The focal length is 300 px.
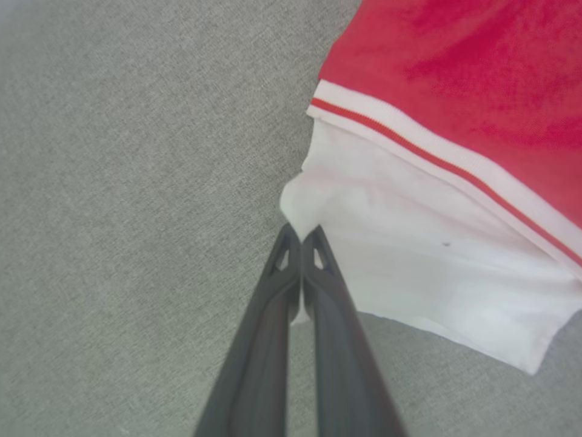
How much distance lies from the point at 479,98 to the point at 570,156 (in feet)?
0.157

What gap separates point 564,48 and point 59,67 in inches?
10.97

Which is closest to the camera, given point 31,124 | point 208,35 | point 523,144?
point 523,144

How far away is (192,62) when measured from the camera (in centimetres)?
16.0

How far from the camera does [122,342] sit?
170 millimetres

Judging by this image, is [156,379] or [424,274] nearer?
[424,274]

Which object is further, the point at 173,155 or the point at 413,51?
the point at 173,155

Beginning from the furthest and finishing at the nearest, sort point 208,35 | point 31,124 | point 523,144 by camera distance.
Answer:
point 31,124, point 208,35, point 523,144

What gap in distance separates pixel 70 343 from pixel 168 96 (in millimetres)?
152

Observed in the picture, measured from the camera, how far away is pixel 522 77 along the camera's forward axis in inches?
4.95

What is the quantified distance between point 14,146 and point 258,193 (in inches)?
6.43

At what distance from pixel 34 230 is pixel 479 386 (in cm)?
26.0

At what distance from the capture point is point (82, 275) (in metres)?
0.174

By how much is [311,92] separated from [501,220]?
107mm

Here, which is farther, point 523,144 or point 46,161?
point 46,161

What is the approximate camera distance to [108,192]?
17.0 centimetres

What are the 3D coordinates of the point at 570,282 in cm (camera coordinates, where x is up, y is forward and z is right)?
(-2.9, 11.9, 12.4)

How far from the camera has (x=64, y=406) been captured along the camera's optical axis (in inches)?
7.11

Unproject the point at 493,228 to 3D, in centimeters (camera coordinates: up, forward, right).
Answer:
(-0.5, 12.6, 9.2)

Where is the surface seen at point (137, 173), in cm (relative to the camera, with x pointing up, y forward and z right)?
(2.5, 16.5, -8.3)

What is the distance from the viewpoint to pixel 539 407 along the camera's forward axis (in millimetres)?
135

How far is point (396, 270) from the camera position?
136mm

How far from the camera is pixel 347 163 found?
0.139 m
